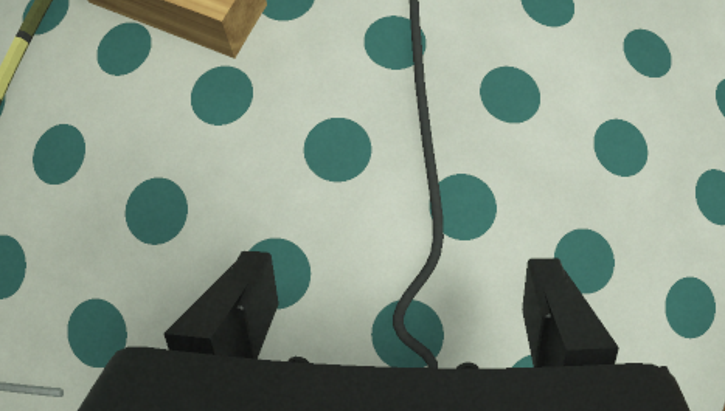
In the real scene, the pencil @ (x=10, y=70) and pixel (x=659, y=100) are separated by 0.306m, point to point.
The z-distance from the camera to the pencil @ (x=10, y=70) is 0.228m.
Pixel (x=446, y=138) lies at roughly 0.231m from the camera.
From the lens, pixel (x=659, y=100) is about 0.238m away.
